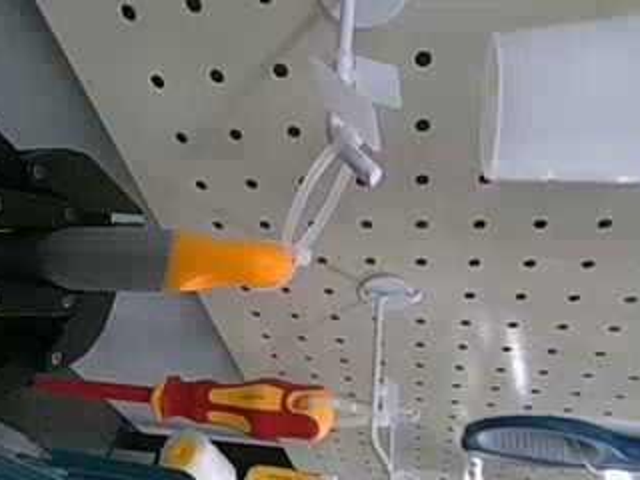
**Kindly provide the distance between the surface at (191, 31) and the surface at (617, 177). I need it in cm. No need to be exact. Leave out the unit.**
16

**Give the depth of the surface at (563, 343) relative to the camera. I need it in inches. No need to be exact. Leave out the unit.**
11

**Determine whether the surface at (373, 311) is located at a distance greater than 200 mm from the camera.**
Yes.

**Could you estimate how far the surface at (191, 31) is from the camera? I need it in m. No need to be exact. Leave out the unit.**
0.18

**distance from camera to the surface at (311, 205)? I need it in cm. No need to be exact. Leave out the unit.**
23

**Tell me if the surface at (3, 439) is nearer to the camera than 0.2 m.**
No.

